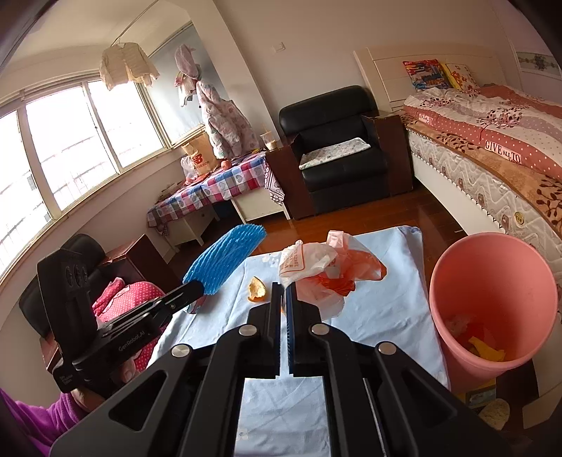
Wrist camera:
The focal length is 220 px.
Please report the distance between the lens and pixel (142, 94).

1.78 meters.

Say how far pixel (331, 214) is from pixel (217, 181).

0.86 meters.

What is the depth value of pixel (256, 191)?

1.58 meters.

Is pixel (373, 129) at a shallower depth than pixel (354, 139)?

Yep.

